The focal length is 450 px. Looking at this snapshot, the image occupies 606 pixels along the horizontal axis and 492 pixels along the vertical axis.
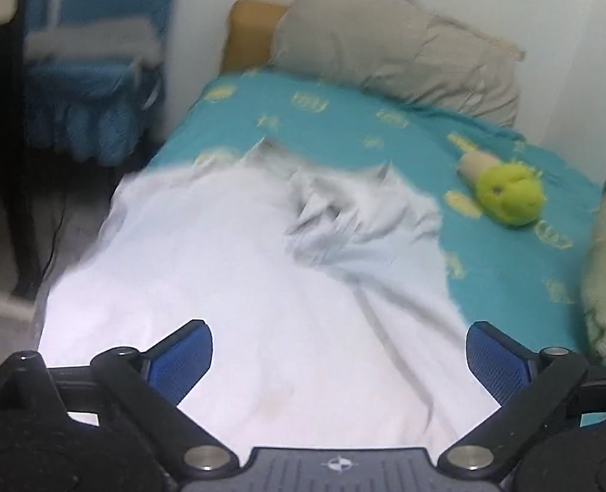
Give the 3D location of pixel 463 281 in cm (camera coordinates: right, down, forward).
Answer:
(19.2, 4.5, 51.9)

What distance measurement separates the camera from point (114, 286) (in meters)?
0.381

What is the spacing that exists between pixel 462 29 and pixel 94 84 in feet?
3.215

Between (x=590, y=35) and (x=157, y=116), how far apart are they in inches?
57.90

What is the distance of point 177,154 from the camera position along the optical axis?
2.165 feet

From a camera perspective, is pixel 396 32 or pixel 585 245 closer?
pixel 585 245

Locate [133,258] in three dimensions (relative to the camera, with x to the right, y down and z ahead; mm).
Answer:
(-167, 13, 421)

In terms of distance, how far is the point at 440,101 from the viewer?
3.559 feet

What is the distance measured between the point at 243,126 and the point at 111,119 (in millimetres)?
378

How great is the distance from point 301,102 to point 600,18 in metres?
1.069

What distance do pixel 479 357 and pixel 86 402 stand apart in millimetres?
108

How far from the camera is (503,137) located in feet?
3.551

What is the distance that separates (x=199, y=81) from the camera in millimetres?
1306

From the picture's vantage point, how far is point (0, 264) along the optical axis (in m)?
0.913

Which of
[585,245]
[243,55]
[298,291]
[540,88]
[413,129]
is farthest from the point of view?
[540,88]

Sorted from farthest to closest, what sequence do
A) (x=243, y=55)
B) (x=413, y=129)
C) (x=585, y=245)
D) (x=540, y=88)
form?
1. (x=540, y=88)
2. (x=243, y=55)
3. (x=413, y=129)
4. (x=585, y=245)

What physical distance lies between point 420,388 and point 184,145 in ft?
1.719

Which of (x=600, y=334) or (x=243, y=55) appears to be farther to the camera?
(x=243, y=55)

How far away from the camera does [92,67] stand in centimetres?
85.6

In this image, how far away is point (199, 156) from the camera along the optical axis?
64.7cm

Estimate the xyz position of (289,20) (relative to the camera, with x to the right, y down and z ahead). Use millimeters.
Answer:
(-43, -581, 1065)

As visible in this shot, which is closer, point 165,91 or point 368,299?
point 368,299

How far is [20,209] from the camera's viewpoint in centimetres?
78.4
